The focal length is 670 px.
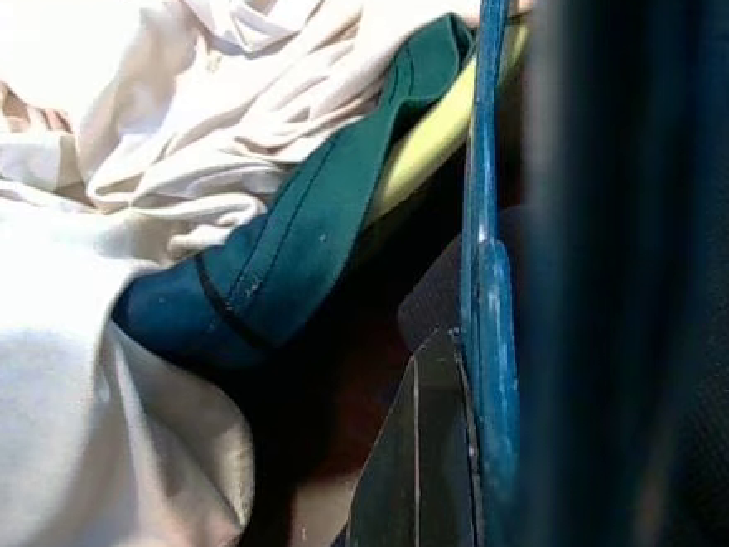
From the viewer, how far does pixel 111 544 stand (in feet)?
0.58

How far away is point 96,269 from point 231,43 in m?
0.10

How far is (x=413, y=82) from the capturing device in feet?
0.63

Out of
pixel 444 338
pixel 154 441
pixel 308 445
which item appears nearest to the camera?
pixel 444 338

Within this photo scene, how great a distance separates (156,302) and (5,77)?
5.11 inches

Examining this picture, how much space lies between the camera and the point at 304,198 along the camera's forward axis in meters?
0.18

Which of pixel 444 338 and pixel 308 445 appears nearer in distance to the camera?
pixel 444 338

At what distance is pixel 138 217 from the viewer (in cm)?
21.0

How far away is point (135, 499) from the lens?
176mm

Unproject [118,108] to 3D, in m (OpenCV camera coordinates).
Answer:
(-0.083, -0.056, 0.233)

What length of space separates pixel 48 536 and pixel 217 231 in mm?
91

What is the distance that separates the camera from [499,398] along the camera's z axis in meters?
0.08

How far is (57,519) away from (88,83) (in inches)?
5.56

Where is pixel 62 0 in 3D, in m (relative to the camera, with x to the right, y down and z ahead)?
(-0.114, -0.103, 0.259)

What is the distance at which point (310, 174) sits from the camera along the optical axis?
0.596ft

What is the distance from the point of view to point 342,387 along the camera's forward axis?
0.24 metres

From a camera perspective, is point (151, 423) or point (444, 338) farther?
point (151, 423)

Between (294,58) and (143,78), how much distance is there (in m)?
0.05

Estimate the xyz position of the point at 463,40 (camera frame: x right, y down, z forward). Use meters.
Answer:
(0.028, -0.066, 0.188)

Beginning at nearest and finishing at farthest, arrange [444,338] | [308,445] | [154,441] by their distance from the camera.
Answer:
1. [444,338]
2. [154,441]
3. [308,445]

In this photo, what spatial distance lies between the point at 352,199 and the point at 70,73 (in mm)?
129

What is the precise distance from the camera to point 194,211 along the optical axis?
21.0 centimetres

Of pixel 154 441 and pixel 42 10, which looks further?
pixel 42 10
